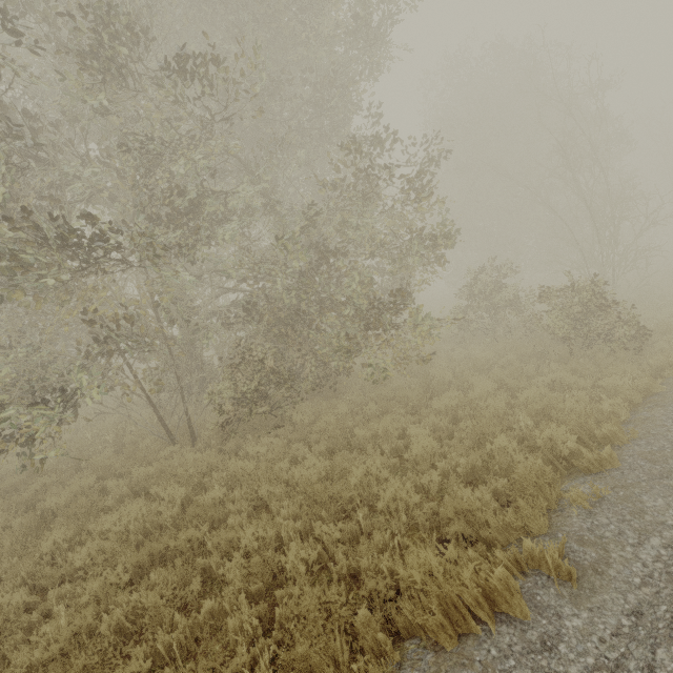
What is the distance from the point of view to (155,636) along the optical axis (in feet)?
12.1

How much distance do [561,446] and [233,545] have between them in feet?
17.3

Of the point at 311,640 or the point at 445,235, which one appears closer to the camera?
the point at 311,640

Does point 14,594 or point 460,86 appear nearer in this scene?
point 14,594

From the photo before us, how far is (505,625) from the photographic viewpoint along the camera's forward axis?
2951mm

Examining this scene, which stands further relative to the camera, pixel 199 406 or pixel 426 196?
pixel 199 406

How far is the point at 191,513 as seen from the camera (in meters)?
5.41

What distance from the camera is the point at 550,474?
14.2 feet

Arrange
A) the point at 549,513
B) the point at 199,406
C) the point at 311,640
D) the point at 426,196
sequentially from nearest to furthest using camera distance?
the point at 311,640, the point at 549,513, the point at 426,196, the point at 199,406

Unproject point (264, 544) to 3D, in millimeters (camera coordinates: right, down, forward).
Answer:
(-1024, 2953, 4785)

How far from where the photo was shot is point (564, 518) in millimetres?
4023

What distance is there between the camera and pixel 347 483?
5727 millimetres

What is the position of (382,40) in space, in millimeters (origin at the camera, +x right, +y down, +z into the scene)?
(1376, -8907, 10125)

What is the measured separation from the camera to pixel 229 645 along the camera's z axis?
3783mm

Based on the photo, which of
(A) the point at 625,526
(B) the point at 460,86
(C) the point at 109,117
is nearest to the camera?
(A) the point at 625,526

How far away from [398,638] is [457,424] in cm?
454

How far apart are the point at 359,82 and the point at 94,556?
12.0 meters

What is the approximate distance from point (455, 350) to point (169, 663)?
1204cm

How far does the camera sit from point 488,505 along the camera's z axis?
4.77 meters

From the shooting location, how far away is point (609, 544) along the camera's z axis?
11.5ft

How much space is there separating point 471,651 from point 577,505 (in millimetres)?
2370

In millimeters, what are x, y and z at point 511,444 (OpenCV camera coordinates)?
(3120, 1921, 5996)

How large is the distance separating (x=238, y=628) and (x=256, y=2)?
12479 mm
